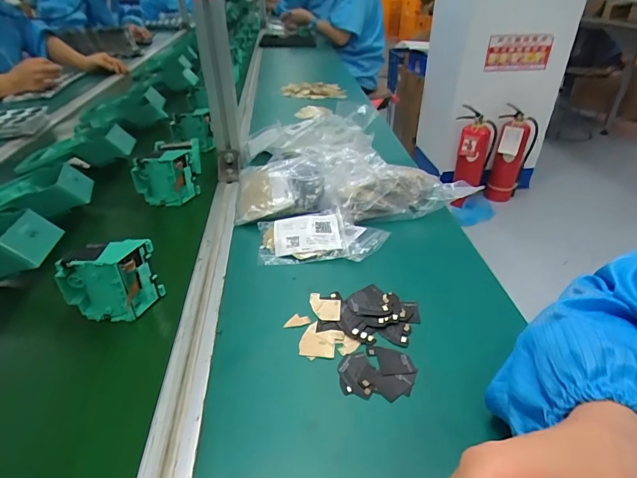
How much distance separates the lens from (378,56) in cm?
212.2

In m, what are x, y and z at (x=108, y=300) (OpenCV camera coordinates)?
(-0.205, 0.060, 0.386)

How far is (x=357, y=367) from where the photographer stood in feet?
1.119

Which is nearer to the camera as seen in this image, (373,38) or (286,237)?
(286,237)

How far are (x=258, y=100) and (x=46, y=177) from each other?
1.863 feet

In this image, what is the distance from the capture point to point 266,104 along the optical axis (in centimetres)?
103.1

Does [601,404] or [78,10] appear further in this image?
[78,10]

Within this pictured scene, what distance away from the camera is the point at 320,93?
105.8cm

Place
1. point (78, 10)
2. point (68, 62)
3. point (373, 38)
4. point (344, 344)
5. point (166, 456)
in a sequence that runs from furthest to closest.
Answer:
point (373, 38)
point (78, 10)
point (68, 62)
point (344, 344)
point (166, 456)

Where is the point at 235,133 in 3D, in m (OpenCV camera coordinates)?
(-0.134, -0.171, 0.639)

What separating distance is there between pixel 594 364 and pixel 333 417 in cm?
18.1

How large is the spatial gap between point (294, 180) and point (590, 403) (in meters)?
0.411

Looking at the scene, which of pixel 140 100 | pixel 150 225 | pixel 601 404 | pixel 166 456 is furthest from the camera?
pixel 140 100

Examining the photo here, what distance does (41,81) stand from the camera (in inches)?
42.46

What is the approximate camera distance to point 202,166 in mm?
681

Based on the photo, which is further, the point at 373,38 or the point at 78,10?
the point at 373,38

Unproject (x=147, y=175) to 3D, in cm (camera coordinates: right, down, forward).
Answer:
(-24.2, -9.1, 56.1)

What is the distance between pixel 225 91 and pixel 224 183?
141mm

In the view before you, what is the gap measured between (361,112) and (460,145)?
122.8 centimetres

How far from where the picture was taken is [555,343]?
0.243m

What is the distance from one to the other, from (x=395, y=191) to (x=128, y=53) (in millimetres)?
1413

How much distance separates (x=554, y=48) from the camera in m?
1.717

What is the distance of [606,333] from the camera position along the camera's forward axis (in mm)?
241
